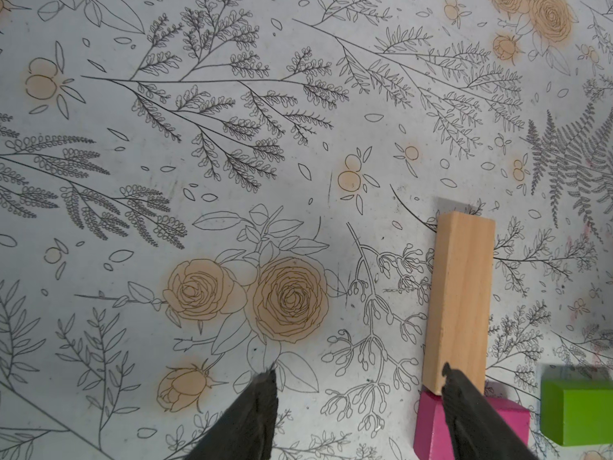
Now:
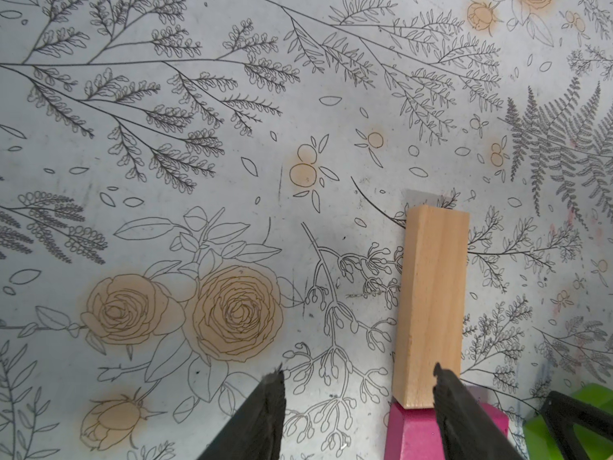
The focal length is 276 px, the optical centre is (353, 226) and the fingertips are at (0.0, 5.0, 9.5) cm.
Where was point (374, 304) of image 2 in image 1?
[407, 299]
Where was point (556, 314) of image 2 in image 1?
[573, 320]
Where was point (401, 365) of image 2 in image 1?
[432, 356]
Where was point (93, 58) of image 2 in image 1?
[183, 77]
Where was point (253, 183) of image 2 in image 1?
[307, 186]
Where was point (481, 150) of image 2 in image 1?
[504, 165]
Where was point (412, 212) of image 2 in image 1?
[443, 218]
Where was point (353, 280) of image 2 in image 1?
[389, 276]
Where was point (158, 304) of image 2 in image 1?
[225, 287]
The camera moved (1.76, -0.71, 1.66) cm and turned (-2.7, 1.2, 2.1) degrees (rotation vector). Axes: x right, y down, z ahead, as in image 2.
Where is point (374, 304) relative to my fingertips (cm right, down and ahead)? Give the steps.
Match in image 1: (407, 299)
Lens distortion: small
Corrected for the turn = (407, 299) rotated by (2.7, -1.2, -2.1) degrees = (403, 283)
Disparity in x = 403 - 374 = 29 px
Pixels from centre = 403 - 353 = 50 px
Depth = (focal length * move right - pixels from centre * move ahead) / disparity = (276 * 1.76 - 50 * 1.66) / 29 = (485.76 - 83) / 29 = 402.76 / 29 = 13.9 cm
Right of the camera ≈ 1.1 cm
Down from the camera ≈ 3.7 cm
From the fingertips = (right, down, depth) - fingertips = (1.1, 3.7, 13.9) - (0.0, 5.0, 9.5) = (1.1, -1.3, 4.4) cm
Is that point where the fingertips would close? no
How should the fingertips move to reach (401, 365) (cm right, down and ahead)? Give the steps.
Match in image 1: (432, 356)
Lens distortion: small
Corrected for the turn = (432, 356) rotated by (2.7, -1.2, -2.1) degrees = (429, 337)
Disparity in x = 429 - 401 = 28 px
Pixels from centre = 429 - 353 = 76 px
Depth = (focal length * move right - pixels from centre * move ahead) / disparity = (276 * 1.76 - 76 * 1.66) / 28 = (485.76 - 126.16) / 28 = 359.6 / 28 = 12.8 cm
Right of the camera ≈ 2.3 cm
Down from the camera ≈ 6.1 cm
From the fingertips = (right, down, depth) - fingertips = (2.3, 6.1, 12.8) - (0.0, 5.0, 9.5) = (2.3, 1.1, 3.3) cm
Is that point where the fingertips would close? no
